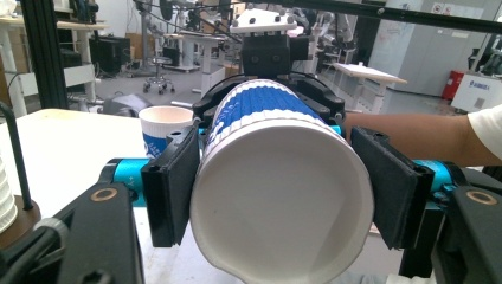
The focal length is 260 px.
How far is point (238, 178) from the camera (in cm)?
7.6
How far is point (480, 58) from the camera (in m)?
3.458
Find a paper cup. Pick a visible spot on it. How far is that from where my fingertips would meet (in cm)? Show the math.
Where the fingertips would meet: at (273, 158), depth ≈ 11.4 cm
Paper cup: at (281, 208), depth ≈ 7.8 cm
Forward = object depth − fingertip depth = 7.8 − 11.4 = -3.6 cm
Right of the fingertips ≈ -0.1 cm
Down from the fingertips ≈ 1.3 cm
Straight-line distance = √(forward² + right² + down²) = √((-3.6)² + (-0.1)² + 1.3²) = 3.8 cm
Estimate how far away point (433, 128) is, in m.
0.318
